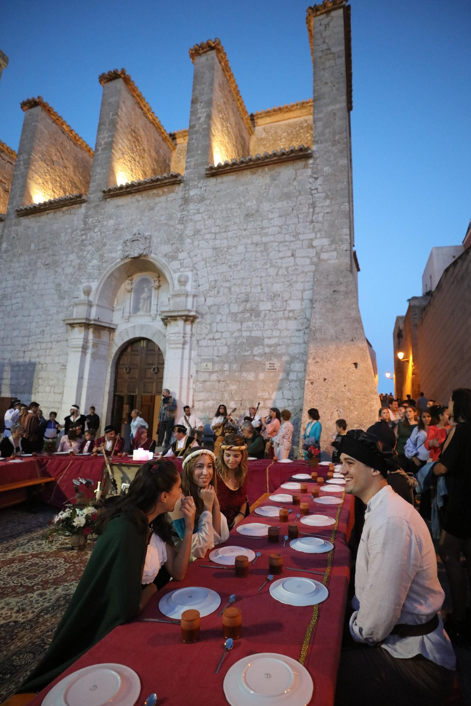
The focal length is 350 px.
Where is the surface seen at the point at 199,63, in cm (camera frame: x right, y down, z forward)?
(-110, -889, 1061)

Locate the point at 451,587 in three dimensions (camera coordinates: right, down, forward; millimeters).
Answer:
(1654, 1797, 2646)

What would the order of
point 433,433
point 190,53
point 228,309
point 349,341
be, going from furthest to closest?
point 190,53
point 228,309
point 349,341
point 433,433

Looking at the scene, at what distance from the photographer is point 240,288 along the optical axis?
357 inches

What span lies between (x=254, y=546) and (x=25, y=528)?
401 centimetres

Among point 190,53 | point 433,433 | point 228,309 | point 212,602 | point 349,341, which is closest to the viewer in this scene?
point 212,602

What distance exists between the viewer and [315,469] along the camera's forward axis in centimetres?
475

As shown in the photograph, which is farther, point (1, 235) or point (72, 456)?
point (1, 235)

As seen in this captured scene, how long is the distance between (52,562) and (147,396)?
6737 millimetres

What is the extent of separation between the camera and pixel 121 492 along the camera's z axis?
17.0 ft

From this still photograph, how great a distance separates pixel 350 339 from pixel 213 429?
360 centimetres

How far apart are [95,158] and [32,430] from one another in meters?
9.01

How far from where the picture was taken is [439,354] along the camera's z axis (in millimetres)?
10688

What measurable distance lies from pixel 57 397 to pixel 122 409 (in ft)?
6.42

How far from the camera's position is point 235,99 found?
1190 cm

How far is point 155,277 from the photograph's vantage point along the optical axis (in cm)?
1085

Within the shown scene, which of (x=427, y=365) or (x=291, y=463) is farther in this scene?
(x=427, y=365)

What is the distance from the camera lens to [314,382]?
7625mm

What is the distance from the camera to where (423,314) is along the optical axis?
14.2 m

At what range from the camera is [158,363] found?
10.4 m

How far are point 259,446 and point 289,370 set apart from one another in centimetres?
271

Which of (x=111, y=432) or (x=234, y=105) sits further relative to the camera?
(x=234, y=105)

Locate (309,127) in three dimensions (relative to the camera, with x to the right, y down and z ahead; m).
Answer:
(2.78, -8.41, 12.92)
